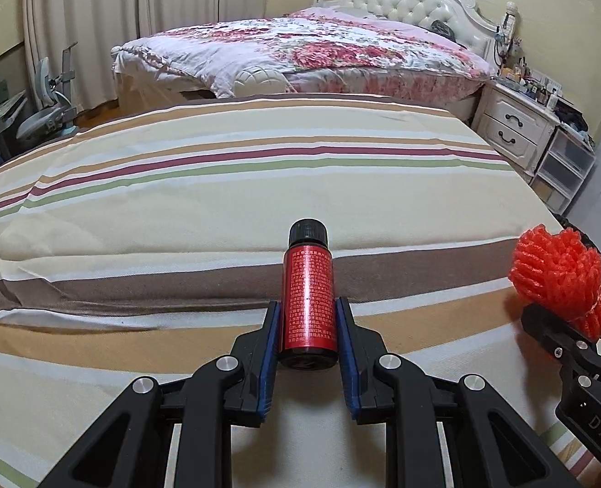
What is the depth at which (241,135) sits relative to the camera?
25.2 cm

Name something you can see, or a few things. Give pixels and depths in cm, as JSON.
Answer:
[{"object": "striped bedspread", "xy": [211, 188], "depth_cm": 19.6}, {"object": "red bottle", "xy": [308, 299], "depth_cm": 10.9}]

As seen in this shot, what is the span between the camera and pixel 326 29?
1141 mm

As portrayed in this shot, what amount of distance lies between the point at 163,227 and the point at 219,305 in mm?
72

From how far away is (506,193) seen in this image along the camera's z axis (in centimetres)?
21.6

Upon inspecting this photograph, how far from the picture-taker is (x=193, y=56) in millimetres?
527

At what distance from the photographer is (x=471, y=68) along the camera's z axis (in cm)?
103.2

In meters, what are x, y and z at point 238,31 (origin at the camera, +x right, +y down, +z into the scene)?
(-0.260, -0.861, 0.880)

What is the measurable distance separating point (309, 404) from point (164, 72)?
0.847 meters

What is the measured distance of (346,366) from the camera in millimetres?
81

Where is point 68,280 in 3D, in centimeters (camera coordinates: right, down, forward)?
(-15.1, 2.4, 13.5)

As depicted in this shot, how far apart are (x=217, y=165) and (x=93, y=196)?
0.377ft

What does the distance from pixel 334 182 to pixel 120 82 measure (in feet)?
6.523

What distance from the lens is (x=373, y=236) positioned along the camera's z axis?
0.172 metres

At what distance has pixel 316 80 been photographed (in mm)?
526

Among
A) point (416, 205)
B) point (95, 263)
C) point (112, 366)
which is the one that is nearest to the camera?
point (112, 366)

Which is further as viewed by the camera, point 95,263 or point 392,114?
point 392,114

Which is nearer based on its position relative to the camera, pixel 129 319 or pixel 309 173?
pixel 129 319
